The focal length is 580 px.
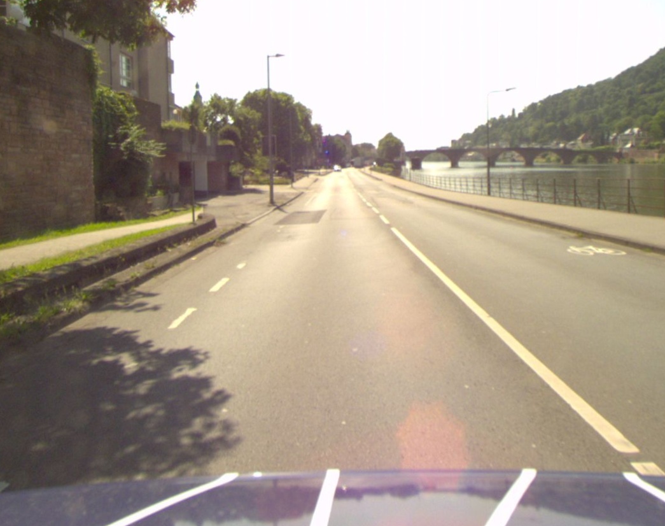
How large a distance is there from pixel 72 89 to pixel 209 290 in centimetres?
1090

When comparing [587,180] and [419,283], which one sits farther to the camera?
[587,180]

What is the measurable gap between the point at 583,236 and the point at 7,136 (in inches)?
548

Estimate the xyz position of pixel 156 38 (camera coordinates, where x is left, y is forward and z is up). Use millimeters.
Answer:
(2559, 8043, 3255)

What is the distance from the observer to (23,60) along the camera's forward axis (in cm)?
1373

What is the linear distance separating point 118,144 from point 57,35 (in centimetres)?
1668

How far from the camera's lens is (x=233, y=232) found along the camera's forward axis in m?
16.7

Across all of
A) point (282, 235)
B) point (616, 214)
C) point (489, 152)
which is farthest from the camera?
point (489, 152)

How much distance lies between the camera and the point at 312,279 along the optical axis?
939 cm

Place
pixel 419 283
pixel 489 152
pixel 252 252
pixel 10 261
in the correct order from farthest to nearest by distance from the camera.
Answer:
pixel 489 152 → pixel 252 252 → pixel 10 261 → pixel 419 283

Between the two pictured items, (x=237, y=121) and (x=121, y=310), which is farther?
(x=237, y=121)

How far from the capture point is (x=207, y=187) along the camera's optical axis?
3941 cm

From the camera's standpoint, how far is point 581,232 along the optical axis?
1466cm

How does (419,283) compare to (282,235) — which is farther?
(282,235)

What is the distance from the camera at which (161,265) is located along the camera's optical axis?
10965 millimetres

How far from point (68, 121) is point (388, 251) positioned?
33.9 ft

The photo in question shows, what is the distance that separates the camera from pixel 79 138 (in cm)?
1693

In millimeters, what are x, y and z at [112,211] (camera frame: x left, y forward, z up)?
(7199, 18843, 1736)

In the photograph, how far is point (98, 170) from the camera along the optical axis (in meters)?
20.4

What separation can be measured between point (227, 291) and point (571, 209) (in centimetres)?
1567

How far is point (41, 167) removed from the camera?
1486 centimetres

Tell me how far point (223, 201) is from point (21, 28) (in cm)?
2924

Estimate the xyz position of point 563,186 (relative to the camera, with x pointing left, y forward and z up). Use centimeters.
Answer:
(-893, 2225, 299)
